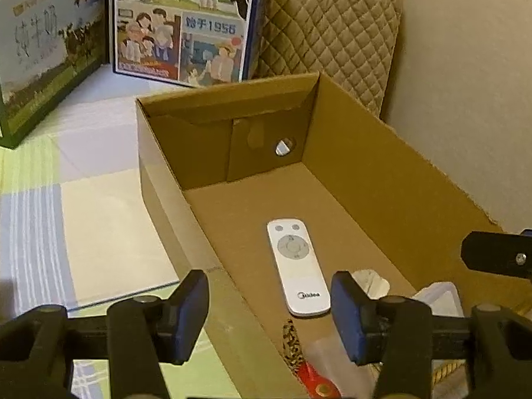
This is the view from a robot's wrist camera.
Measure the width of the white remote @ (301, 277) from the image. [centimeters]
Approx. 4.0 centimeters
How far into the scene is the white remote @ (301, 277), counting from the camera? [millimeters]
Approx. 405 millimeters
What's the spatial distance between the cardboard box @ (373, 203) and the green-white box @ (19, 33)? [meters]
Approx. 0.462 meters
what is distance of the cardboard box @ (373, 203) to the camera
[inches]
Approx. 18.2 inches
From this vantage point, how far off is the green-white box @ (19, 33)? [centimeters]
Approx. 45.4 centimeters
